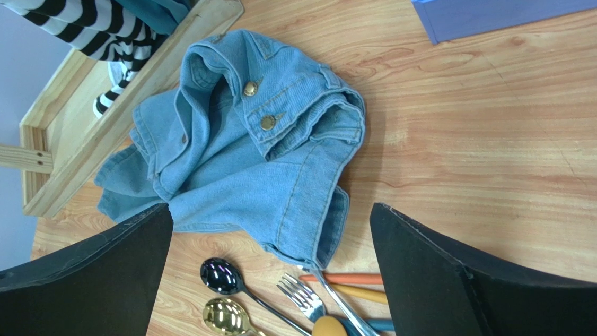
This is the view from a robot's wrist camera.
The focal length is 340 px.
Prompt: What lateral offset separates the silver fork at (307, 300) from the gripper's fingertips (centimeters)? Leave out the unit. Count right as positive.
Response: +3.6

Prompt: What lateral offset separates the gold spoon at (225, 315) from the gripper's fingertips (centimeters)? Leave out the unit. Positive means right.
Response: -5.1

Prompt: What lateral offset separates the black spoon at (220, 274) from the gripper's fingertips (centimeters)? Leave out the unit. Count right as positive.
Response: -5.7

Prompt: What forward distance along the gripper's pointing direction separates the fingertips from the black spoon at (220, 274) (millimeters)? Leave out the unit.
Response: 72

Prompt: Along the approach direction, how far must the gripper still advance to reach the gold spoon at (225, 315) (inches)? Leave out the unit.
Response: 1.4

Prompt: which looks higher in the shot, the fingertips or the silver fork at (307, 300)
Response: the fingertips

